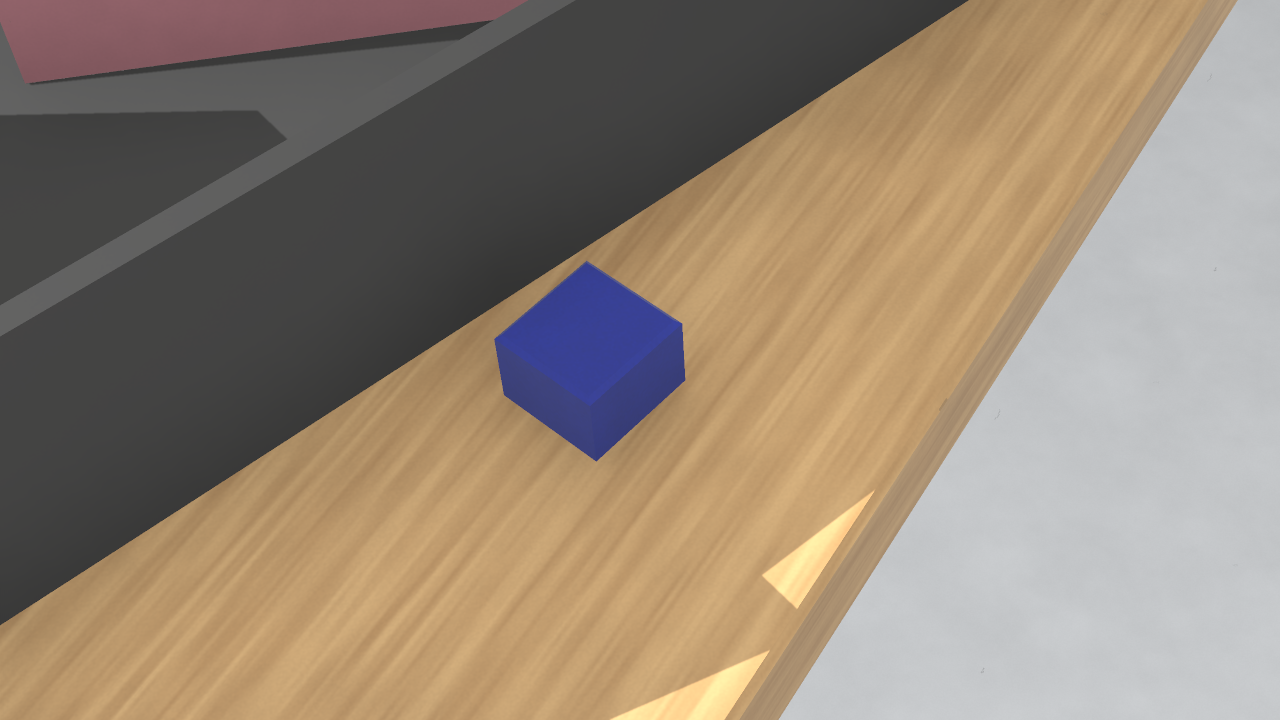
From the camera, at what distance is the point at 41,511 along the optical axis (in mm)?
400

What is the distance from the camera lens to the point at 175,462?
1.372ft

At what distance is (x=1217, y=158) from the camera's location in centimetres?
131.2

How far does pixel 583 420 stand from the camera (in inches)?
16.56

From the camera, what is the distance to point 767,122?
490 mm

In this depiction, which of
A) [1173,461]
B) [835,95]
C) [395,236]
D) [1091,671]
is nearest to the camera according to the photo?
[395,236]

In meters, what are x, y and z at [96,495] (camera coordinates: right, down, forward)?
(-0.113, 0.028, 0.408)

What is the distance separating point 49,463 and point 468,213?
0.105 metres

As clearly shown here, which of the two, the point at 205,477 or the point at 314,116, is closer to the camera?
the point at 205,477

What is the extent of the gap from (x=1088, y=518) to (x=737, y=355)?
0.737m

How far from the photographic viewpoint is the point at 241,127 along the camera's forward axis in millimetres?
498

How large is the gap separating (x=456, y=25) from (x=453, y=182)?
0.108 metres

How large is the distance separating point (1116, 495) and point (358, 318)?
800 millimetres

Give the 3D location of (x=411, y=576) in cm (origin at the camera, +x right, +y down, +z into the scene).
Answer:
(-4.8, 4.6, 41.5)

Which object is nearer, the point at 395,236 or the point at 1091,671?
the point at 395,236

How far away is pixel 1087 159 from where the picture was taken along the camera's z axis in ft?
1.575

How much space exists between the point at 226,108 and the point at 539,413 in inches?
5.22

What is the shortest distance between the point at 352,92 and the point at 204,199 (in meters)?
0.128

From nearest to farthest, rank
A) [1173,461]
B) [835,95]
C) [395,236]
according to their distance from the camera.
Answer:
[395,236] → [835,95] → [1173,461]

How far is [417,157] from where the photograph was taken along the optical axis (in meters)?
0.411

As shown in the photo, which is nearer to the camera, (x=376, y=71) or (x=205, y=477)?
(x=205, y=477)

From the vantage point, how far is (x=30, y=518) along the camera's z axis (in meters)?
0.399

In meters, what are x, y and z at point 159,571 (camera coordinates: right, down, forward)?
(-0.103, 0.045, 0.419)
